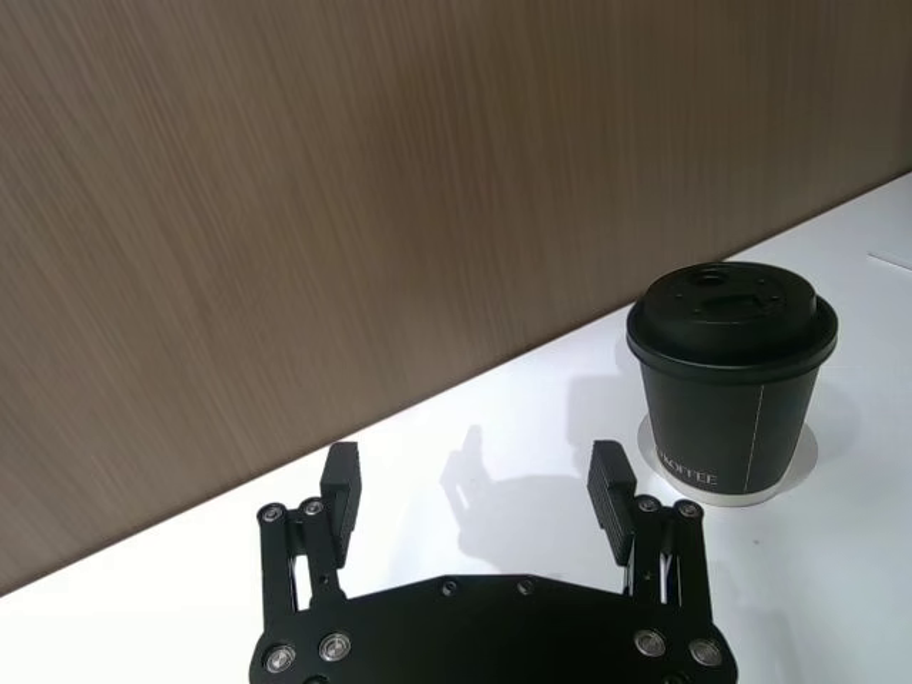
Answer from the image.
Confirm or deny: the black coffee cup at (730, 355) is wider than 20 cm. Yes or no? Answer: No
